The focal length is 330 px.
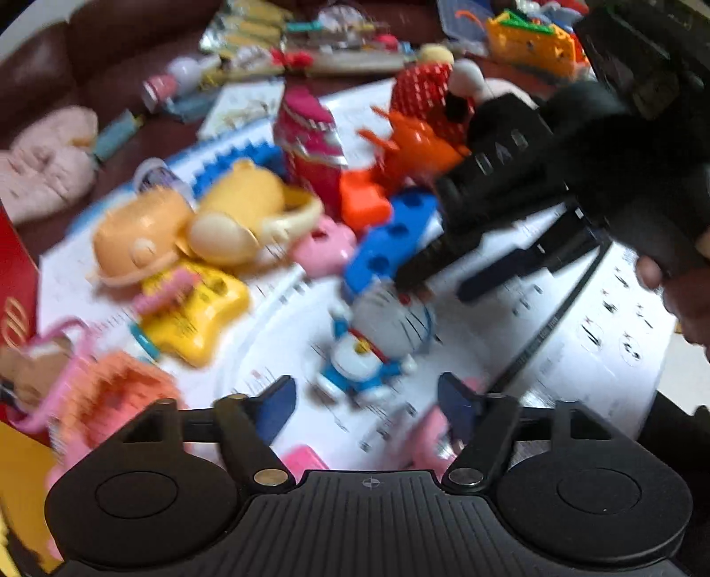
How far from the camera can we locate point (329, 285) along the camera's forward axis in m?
0.246

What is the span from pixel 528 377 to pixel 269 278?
20.4 centimetres

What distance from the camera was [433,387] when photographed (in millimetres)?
204

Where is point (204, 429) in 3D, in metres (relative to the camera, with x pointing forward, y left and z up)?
(0.086, 0.049, -0.038)

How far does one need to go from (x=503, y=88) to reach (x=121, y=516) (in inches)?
14.70

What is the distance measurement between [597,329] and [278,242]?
0.857 feet

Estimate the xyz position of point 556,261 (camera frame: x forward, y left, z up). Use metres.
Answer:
(0.176, -0.112, 0.025)

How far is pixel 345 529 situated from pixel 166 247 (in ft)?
0.778

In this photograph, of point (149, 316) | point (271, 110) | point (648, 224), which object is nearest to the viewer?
point (648, 224)

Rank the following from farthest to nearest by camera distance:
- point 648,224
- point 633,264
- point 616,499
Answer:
point 633,264 > point 648,224 > point 616,499

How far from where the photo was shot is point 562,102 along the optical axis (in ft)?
0.268

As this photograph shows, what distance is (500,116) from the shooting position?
0.248m

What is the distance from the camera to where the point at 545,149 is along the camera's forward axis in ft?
0.292

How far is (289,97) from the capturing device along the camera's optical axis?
0.232m

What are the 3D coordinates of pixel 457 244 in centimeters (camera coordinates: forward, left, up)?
(13.9, -3.8, 2.5)

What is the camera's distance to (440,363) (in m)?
0.213

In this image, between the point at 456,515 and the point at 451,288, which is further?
the point at 451,288

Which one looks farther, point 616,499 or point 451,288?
point 451,288

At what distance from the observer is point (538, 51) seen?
79.6 centimetres

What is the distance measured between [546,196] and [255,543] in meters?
0.142

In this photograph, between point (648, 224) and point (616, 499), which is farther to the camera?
point (648, 224)

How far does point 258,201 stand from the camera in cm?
22.7

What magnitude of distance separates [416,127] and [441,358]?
7.14 inches
